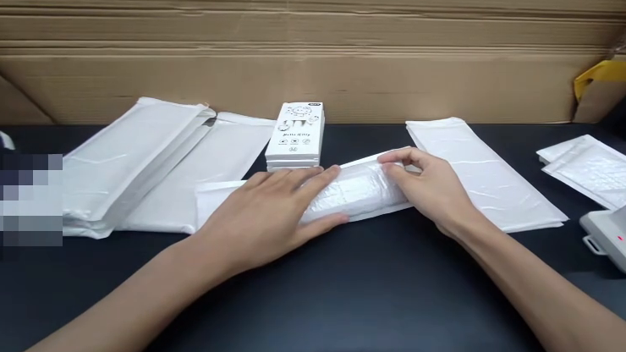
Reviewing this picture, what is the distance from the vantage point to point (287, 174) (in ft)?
0.935

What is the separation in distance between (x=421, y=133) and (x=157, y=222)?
1.200ft

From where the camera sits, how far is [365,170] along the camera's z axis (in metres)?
0.301

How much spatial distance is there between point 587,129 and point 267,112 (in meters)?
0.637

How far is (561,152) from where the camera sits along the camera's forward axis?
0.326 meters

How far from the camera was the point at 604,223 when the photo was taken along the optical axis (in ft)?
0.809

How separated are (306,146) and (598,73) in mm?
510

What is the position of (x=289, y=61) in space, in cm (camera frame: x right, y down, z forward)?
(-3.9, -22.6, 36.9)

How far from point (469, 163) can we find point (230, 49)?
402 millimetres

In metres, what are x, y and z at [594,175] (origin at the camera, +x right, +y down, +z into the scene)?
(0.366, 0.005, 0.288)

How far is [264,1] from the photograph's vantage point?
11.61 inches

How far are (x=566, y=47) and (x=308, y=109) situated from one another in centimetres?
44.2

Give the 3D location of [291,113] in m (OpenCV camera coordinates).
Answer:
(-0.034, -0.128, 0.400)

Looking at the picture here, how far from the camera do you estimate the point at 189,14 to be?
0.315 m

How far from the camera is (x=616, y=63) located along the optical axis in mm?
294

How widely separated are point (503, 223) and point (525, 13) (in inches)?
14.86

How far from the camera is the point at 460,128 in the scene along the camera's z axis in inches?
15.48

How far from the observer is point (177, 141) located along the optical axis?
37.6 centimetres
